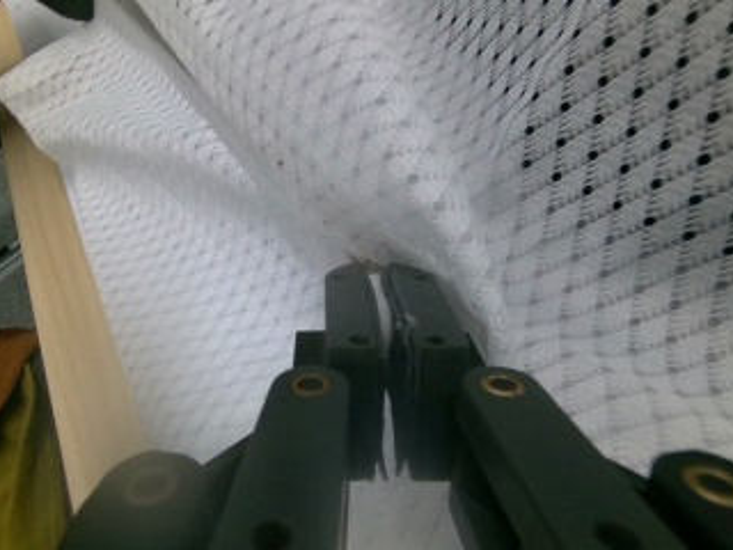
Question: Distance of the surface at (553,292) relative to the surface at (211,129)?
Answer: 5.2 in

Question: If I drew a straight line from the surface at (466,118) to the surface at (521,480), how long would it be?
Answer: 4.3 in

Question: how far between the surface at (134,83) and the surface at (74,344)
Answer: 4.7 in

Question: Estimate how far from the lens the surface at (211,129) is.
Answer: 7.3 in

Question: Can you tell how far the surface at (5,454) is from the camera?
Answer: 9.8 in

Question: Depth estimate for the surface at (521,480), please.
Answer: 2.1 in

